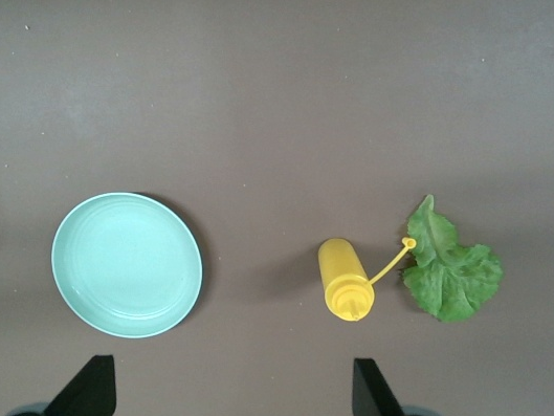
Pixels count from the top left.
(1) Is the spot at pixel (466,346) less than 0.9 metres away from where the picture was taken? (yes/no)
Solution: yes
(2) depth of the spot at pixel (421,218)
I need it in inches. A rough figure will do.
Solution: about 20 inches
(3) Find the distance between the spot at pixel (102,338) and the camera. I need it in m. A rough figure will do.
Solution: about 0.56 metres
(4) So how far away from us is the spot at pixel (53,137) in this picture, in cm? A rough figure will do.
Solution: about 51 centimetres
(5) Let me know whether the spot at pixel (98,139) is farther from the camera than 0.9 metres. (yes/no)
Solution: no
